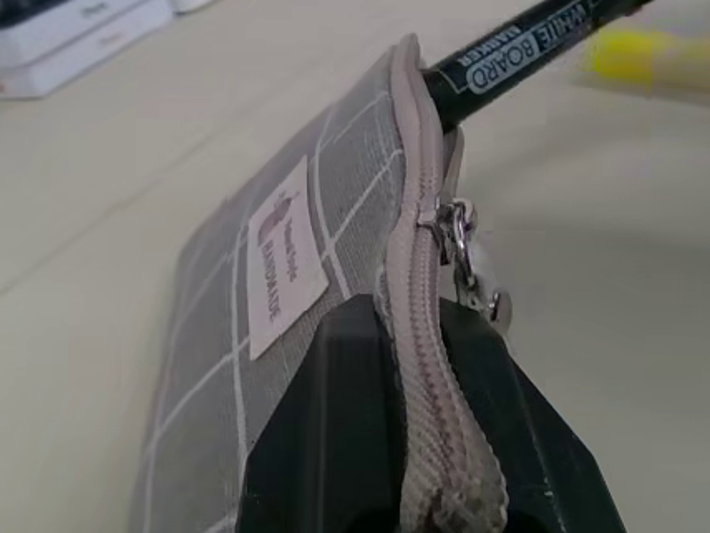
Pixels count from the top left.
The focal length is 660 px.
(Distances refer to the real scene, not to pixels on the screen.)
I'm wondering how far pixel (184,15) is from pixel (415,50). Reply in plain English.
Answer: About 0.513 meters.
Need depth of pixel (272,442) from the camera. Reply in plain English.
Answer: About 0.069 meters from the camera.
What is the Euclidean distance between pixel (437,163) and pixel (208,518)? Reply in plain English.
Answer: Just about 0.079 meters.
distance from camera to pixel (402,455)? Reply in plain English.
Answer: I'd say 0.064 meters.
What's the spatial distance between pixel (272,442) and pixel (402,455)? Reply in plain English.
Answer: 0.014 meters or so.
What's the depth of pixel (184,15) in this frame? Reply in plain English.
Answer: 0.612 meters or so.
